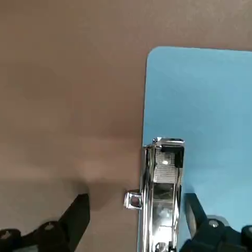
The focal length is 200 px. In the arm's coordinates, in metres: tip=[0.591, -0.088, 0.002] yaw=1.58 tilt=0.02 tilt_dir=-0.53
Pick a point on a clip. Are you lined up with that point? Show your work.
Clip: pixel (163, 197)
Where the gripper would land: (139, 197)
Gap right in the picture: about 0.018 m
Gap up in the picture: about 0.005 m
Picture right, in the arm's axes = (cos(yaw), sin(yaw)) = (cos(1.58), sin(1.58)) = (-0.009, 1.000)
Picture up, in the arm's axes = (-sin(yaw), cos(yaw)) = (-1.000, -0.009)
Move = gap right * picture right + gap up * picture up = 0.018 * (-0.009, 1.000) + 0.005 * (-1.000, -0.009) = (-0.005, 0.018) m
Goal = tip + move = (0.591, -0.088) + (-0.005, 0.018) = (0.586, -0.070) m
Distance to move = sqrt((-0.005)^2 + 0.018^2) = 0.019 m
Lined up (within 0.02 m)? 0.019 < 0.02, so yes
